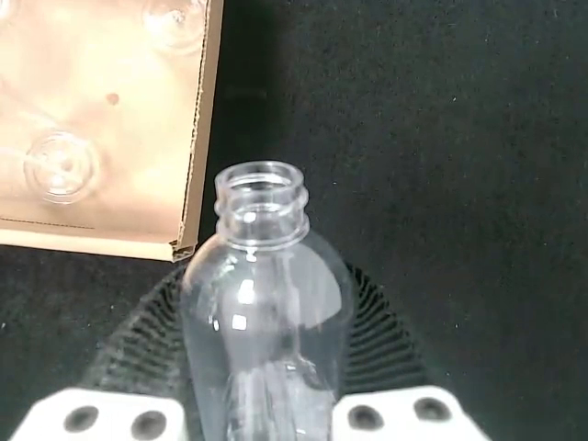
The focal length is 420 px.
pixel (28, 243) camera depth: 17.8 cm
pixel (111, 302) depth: 21.2 cm
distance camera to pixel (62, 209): 20.9 cm
